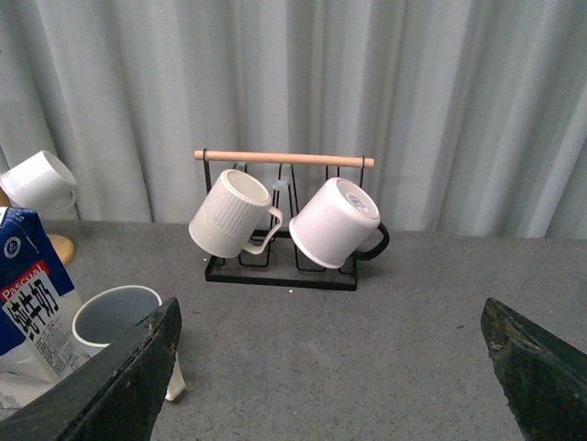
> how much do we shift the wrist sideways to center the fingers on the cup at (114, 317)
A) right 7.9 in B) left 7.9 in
B
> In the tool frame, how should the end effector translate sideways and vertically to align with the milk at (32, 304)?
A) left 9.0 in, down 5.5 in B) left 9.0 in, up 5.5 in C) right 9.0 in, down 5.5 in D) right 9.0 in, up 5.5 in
A
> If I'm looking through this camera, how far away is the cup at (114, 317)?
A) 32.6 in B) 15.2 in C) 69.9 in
B
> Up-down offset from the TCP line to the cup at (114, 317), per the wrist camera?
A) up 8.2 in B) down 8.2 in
B
